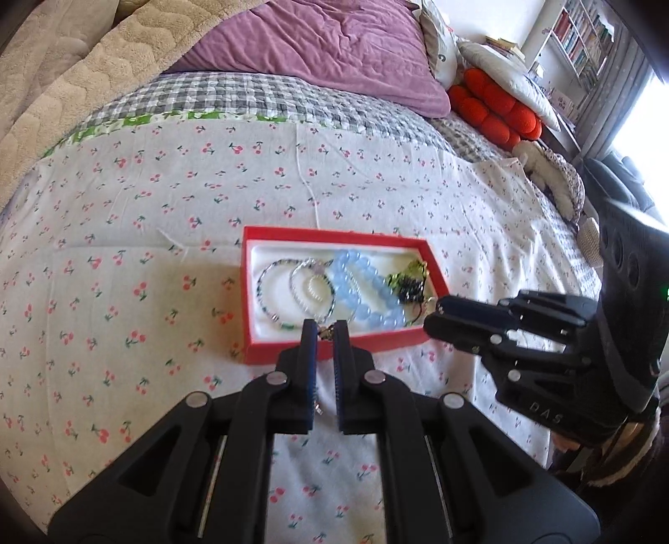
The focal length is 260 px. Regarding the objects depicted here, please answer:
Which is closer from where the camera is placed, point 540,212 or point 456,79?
point 540,212

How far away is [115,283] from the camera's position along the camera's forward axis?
0.554 ft

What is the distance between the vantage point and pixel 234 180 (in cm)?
27.1

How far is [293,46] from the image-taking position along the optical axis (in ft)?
1.36

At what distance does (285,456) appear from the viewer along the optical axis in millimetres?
150

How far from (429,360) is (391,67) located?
678 mm

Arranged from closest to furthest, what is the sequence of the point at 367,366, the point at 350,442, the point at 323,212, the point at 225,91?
the point at 367,366
the point at 350,442
the point at 323,212
the point at 225,91

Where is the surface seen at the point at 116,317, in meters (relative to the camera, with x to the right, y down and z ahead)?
(-0.169, 0.044, 0.156)

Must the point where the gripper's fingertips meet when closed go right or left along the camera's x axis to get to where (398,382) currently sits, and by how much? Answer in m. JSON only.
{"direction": "right", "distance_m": 0.024}

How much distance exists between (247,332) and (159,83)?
1.480ft

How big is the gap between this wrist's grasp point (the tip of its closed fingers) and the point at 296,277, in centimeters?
7.4

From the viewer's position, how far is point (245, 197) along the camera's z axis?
250 mm

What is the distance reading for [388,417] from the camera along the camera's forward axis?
60 mm

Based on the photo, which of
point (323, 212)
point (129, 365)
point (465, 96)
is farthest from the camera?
point (465, 96)

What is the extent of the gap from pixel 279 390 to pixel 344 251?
0.15 meters

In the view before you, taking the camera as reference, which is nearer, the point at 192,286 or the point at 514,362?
the point at 514,362

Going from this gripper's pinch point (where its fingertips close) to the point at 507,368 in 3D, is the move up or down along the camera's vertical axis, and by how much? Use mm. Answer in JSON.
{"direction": "down", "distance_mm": 18}

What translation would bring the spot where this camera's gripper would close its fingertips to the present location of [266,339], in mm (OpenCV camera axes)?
(-37, 14, 30)

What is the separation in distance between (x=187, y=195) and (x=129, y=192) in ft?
0.23

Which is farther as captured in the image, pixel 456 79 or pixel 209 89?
pixel 456 79

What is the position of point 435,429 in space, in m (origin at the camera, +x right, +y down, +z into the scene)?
(0.034, 0.050, 0.061)

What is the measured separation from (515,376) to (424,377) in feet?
0.48

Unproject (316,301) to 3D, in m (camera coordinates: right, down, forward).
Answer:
(-0.005, 0.029, 0.192)

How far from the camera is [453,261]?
32.4cm

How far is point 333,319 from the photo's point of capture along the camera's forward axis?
0.19 meters

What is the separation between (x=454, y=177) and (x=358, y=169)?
229mm

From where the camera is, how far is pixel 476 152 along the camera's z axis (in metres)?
0.55
